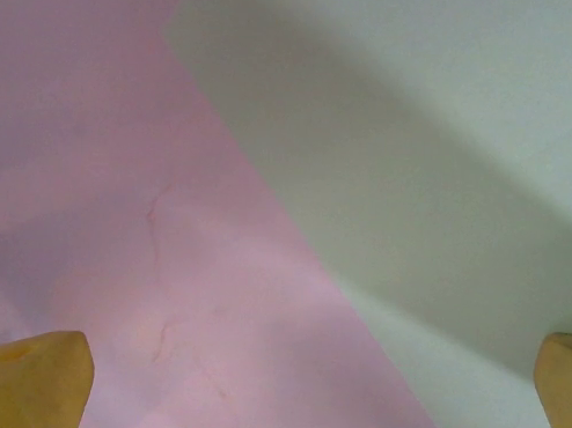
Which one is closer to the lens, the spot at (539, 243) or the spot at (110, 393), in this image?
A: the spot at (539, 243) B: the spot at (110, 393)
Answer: A: the spot at (539, 243)
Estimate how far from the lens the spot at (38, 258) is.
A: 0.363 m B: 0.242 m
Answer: B: 0.242 m
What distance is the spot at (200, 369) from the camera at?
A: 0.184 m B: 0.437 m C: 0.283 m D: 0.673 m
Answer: A: 0.184 m
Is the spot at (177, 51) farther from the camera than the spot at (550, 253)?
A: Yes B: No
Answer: A: Yes
